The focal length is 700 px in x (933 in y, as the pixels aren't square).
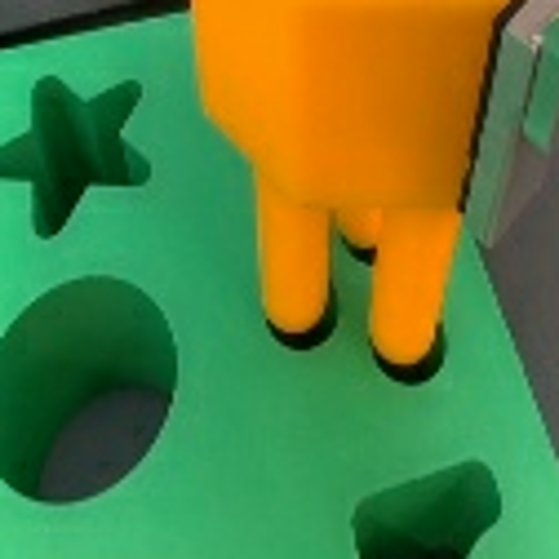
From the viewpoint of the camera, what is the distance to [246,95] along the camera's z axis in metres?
0.133

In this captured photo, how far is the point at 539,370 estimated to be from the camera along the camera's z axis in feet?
0.810

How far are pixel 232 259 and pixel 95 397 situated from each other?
68 mm

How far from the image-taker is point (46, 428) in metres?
0.233

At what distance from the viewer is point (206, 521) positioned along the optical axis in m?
0.177

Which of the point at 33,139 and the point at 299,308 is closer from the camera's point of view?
the point at 299,308

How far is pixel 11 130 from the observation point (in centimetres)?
23.8

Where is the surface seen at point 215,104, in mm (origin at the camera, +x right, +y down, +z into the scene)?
(-13, -27, 144)

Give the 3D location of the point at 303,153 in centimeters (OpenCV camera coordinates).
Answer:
(0.5, -1.8, 12.8)

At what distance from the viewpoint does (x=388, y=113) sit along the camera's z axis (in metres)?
0.121

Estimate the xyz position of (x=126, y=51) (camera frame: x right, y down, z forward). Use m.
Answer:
(-0.055, -0.063, 0.254)

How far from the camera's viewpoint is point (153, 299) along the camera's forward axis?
8.12 inches

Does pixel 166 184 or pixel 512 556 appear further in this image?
pixel 166 184

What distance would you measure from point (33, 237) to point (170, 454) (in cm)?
7.2

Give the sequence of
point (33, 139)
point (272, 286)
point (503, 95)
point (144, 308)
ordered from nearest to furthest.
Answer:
point (503, 95), point (272, 286), point (144, 308), point (33, 139)

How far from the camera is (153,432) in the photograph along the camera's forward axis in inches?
9.38

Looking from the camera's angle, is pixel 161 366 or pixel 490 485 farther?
pixel 161 366

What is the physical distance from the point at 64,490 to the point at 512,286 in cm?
16.8

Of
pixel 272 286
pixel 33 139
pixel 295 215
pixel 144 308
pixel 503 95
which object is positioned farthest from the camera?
pixel 33 139

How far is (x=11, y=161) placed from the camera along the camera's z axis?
9.47 inches

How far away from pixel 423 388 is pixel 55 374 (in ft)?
0.381

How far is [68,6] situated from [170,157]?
134mm

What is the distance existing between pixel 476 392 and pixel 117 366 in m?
0.119
